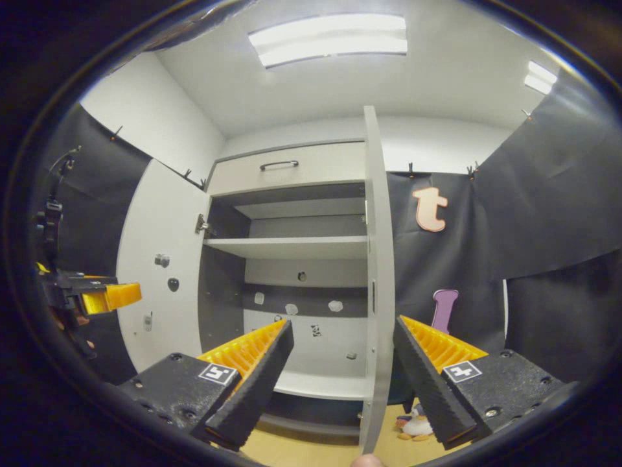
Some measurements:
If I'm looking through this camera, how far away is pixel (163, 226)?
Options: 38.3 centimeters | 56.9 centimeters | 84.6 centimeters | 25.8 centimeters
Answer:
38.3 centimeters
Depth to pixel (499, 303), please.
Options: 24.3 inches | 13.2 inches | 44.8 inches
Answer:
24.3 inches
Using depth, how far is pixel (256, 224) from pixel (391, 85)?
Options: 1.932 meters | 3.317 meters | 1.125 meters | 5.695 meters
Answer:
1.932 meters
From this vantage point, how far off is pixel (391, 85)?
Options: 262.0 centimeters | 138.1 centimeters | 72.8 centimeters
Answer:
138.1 centimeters
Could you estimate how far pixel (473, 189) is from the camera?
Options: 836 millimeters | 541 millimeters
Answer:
836 millimeters
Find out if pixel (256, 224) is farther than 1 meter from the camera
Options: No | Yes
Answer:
No
